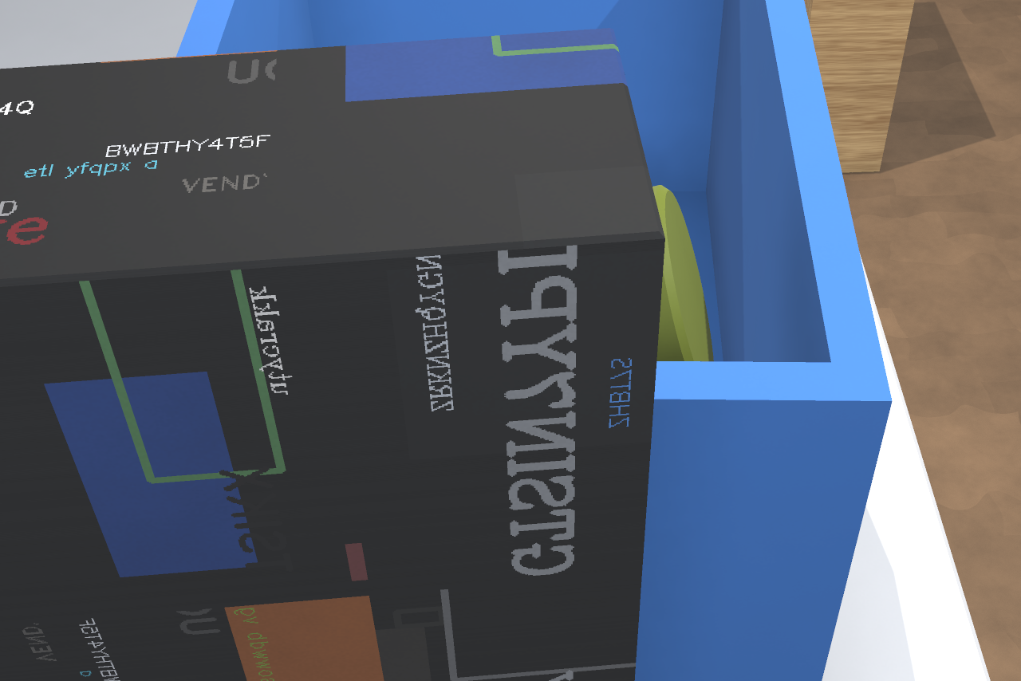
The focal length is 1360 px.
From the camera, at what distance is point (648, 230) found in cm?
19.4

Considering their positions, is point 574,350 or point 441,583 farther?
point 441,583

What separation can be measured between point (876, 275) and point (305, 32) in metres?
1.301

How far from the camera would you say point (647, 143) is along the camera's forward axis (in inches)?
24.36

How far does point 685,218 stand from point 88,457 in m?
0.439

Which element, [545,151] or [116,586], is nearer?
[545,151]

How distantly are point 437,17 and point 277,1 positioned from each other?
0.084 m

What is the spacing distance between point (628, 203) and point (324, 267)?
0.148 feet

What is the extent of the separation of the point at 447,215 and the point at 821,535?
19.1 cm

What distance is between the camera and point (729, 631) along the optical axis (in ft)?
1.262

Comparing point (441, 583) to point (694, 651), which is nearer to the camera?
point (441, 583)

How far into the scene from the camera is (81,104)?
0.724ft

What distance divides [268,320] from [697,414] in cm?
14.7

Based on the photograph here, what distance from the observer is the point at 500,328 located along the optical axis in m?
0.204

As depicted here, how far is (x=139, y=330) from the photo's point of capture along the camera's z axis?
0.199 metres

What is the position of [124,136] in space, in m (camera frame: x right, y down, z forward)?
(-0.061, -0.032, 0.214)

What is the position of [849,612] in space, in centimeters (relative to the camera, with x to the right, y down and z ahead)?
(11.9, 9.5, 47.4)

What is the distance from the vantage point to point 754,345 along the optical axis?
0.463 m

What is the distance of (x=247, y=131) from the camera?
0.703 ft

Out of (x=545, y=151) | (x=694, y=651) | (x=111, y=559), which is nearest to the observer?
(x=545, y=151)

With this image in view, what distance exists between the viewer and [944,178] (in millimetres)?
1882

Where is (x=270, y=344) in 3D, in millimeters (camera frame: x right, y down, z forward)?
(-36, 1, 203)

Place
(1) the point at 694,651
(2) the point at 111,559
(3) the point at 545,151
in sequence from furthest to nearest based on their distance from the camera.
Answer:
(1) the point at 694,651 → (2) the point at 111,559 → (3) the point at 545,151
